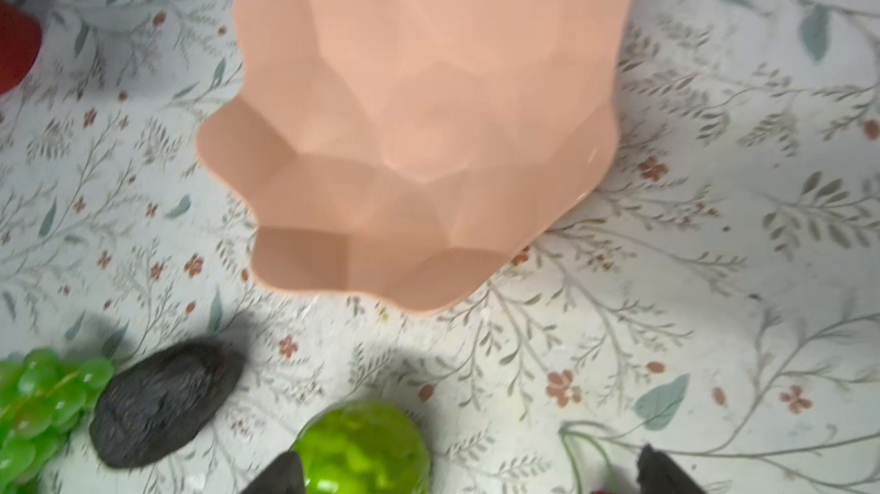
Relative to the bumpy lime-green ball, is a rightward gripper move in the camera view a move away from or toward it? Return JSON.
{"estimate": "away from"}
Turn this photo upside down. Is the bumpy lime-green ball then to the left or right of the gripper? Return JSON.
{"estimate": "right"}
